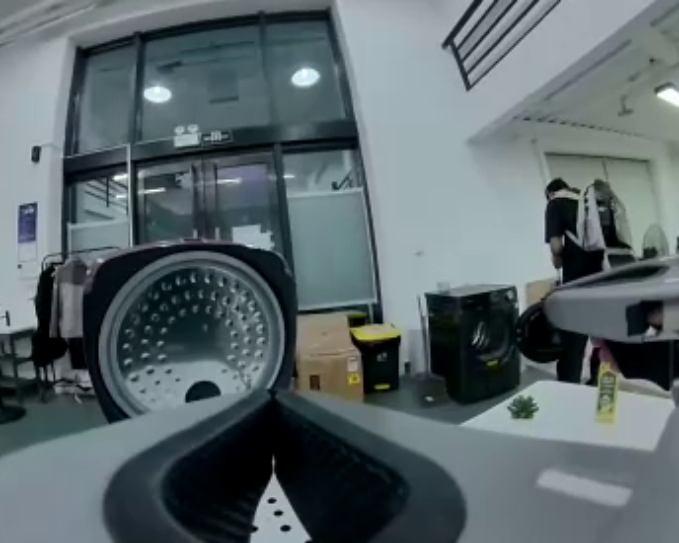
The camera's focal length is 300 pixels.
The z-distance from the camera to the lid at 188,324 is 311 mm.
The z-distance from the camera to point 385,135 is 2941 mm.
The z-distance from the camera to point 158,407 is 285 mm.
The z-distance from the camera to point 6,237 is 1967 mm.
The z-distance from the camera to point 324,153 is 3123 mm.
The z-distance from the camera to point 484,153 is 3194 mm.
